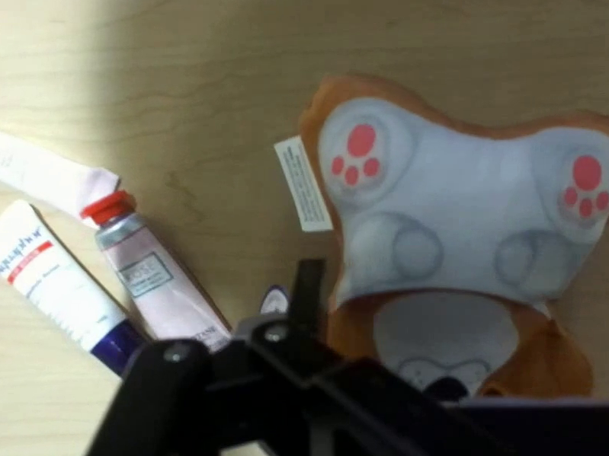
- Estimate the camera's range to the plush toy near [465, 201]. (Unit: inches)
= 6.2
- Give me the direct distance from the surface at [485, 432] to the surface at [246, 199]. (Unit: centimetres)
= 16.3
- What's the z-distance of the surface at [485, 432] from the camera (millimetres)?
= 77
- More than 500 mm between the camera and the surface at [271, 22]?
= No.
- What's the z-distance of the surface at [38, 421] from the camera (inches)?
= 10.4
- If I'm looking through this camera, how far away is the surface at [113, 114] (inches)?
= 9.1
